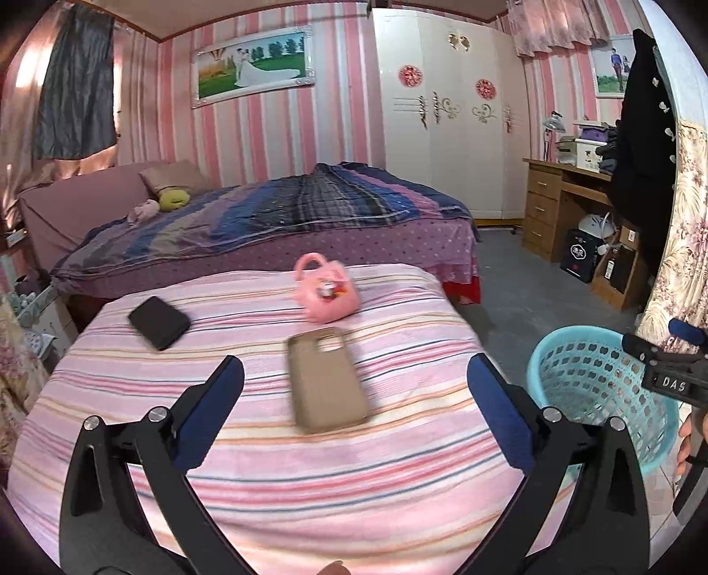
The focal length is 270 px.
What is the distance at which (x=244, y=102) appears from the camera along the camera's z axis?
7.193 ft

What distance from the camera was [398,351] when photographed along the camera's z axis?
0.306 meters

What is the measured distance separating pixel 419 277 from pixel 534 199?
6.183 feet

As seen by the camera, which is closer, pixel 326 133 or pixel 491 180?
pixel 491 180

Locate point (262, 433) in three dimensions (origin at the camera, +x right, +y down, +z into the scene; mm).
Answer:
(-87, 144, 221)

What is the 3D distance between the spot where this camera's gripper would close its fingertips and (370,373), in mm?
169

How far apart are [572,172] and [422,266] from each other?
1443 mm

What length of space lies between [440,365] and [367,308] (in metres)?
0.149

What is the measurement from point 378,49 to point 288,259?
2044mm

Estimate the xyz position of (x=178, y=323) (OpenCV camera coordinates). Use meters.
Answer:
(-0.275, 0.066, 0.363)

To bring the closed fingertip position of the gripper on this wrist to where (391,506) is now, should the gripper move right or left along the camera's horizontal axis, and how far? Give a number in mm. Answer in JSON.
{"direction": "right", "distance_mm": 28}

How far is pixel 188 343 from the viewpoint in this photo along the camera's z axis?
13.50 inches

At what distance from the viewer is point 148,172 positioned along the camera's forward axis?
185.3cm

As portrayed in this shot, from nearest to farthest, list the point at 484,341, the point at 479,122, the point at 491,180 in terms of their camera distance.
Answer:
the point at 484,341 → the point at 479,122 → the point at 491,180

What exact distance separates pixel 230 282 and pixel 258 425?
0.308 metres

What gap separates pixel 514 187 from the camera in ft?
7.457

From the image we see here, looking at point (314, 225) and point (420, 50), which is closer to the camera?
point (314, 225)

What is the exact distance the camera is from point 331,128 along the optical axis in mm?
2454

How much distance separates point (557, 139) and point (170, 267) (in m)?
2.870

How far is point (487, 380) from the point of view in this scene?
89mm

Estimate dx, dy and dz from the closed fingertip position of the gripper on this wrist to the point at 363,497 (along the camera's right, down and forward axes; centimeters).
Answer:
(0.8, 13.2, 3.2)

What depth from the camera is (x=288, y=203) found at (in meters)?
1.061

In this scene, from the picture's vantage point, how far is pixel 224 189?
232.0cm

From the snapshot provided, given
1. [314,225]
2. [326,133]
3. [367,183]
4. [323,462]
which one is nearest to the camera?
[323,462]

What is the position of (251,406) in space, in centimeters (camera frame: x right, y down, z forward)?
(-10.6, 13.0, 24.9)

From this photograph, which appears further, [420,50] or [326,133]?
[326,133]

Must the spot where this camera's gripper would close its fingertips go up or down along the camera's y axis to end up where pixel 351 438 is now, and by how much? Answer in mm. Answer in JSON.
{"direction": "down", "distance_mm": 105}
